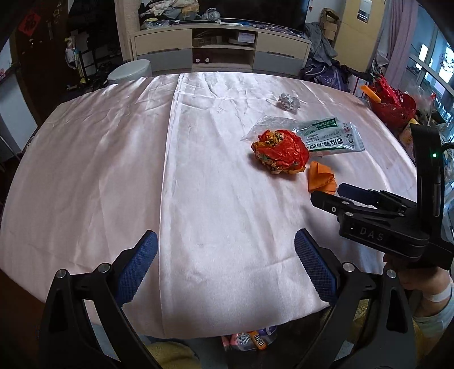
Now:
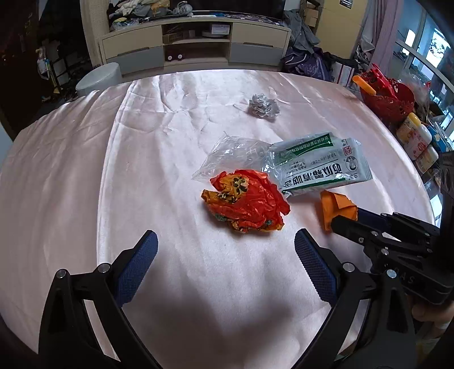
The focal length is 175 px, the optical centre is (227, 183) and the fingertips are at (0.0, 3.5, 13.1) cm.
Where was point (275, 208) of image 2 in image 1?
[300, 153]
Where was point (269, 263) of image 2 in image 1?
[295, 196]
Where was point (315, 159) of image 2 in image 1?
[325, 134]
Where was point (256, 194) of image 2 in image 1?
[288, 143]
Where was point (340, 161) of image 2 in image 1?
[342, 137]
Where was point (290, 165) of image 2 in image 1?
[308, 137]
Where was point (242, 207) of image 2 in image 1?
[280, 151]
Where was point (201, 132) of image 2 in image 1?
[244, 114]
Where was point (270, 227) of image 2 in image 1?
[296, 168]
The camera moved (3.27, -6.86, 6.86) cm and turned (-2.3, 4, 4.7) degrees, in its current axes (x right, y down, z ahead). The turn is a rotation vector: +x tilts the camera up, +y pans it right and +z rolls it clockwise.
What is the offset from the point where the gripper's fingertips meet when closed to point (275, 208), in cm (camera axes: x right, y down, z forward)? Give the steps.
In image 1: (300, 153)
Lens distortion: small
With the camera's turn undone = (300, 153) rotated by (2.3, -4, -4.7) degrees = (284, 141)
Shift in y = 141 - 208 = -67 px
Pixels from centre = 141 - 183 = -42 px
Depth = (focal length · move down - pixels from centre · move ahead) / shift = (175 · (-6.86) - (-42) · 6.86) / (-67) = (-1200.5 - (-288.12)) / (-67) = -912.38 / (-67) = 13.6 cm
Right of the camera = (x - centre x) · depth / focal length = (275 - 227) · 13.6 / 175 = 3.7 cm
Down from the camera = (y - centre y) · depth / focal length = (208 - 183) · 13.6 / 175 = 1.9 cm
Offset = (right, down, depth) - fingertips = (3.7, 1.9, 13.6) - (0.0, 3.5, 13.1) = (3.7, -1.6, 0.5) cm
Between the fingers? maybe
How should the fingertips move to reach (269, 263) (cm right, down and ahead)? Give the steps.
In image 1: (295, 196)
Lens distortion: too large to triangulate
Depth by eye ≈ 14.0 cm
Right of the camera ≈ 3.7 cm
Down from the camera ≈ 7.1 cm
Offset = (right, down, depth) - fingertips = (3.7, 7.1, 14.0) - (0.0, 3.5, 13.1) = (3.7, 3.6, 0.9) cm
Between the fingers? no
